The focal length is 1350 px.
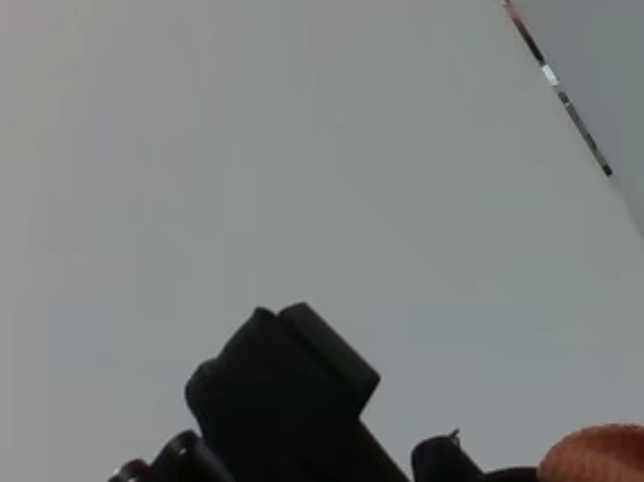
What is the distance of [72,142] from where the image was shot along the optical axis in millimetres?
734

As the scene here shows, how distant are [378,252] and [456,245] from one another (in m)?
0.048

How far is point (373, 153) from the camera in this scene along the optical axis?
2.544 ft

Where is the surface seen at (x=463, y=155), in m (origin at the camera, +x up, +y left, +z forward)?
(0.050, -0.082, 0.790)

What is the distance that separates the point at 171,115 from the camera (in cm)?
74.7

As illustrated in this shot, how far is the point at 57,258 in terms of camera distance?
2.404 ft

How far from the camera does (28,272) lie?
28.71 inches

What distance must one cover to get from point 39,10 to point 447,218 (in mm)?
247

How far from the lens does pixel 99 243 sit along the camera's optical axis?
73.8 cm

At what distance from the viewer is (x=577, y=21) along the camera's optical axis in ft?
2.397

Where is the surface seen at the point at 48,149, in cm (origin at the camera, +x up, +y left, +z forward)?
(4.7, 14.0, 73.1)

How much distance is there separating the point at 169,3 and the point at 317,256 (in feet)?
0.516

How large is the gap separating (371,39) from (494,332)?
18.5 centimetres

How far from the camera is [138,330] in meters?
0.743

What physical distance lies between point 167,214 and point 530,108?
0.222 m

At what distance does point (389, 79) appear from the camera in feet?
2.550

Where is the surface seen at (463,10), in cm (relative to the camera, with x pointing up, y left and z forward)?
(13.4, -8.2, 78.9)

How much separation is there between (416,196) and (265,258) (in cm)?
9.5
